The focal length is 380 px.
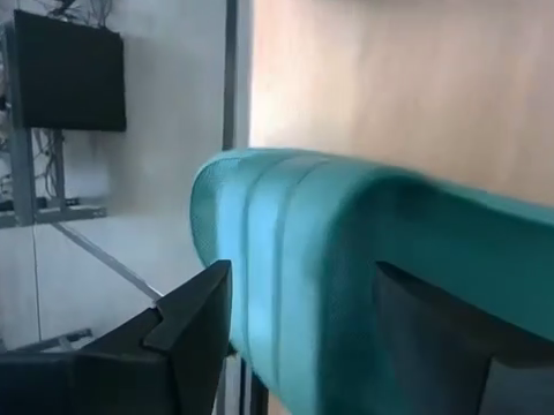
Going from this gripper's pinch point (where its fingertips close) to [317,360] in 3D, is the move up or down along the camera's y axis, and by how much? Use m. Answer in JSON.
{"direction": "down", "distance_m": 0.028}

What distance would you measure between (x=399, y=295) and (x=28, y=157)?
2.702 meters

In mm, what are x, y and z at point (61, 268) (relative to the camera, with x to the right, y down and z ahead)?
(-1975, 556, 3356)

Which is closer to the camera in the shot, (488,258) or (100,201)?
(488,258)

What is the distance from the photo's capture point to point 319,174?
0.122 meters

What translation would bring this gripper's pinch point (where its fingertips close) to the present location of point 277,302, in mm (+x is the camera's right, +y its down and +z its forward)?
(-8, 12, 17)

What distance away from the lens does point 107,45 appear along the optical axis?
2.183 meters

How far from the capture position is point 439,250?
0.138 meters

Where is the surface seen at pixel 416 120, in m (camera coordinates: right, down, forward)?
(0.056, -0.035, 0.151)

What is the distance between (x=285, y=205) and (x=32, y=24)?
2403mm

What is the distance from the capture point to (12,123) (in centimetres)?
196.2

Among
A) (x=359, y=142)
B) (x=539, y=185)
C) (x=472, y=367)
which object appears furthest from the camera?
(x=359, y=142)

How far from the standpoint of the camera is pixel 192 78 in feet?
5.992

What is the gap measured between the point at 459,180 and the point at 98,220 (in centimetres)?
291.4

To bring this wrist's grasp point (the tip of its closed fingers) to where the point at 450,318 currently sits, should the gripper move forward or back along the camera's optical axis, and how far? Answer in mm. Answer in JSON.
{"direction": "back", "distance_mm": 40}

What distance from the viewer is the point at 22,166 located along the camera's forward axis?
2.252 metres

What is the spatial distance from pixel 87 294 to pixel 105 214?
0.813 meters

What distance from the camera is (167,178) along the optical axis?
2033 mm

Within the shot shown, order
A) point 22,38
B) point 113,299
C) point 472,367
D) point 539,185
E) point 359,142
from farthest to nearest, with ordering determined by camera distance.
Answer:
point 113,299 → point 22,38 → point 359,142 → point 539,185 → point 472,367

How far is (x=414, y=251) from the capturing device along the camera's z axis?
0.451 ft

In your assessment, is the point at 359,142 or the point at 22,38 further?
the point at 22,38

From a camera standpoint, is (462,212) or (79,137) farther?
(79,137)

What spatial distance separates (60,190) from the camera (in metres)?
2.615

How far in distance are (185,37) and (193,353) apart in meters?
2.021

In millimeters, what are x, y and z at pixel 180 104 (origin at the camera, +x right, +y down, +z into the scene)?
(-493, -527, 1901)

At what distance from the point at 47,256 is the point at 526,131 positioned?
4.223m

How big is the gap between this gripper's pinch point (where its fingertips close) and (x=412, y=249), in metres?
0.050
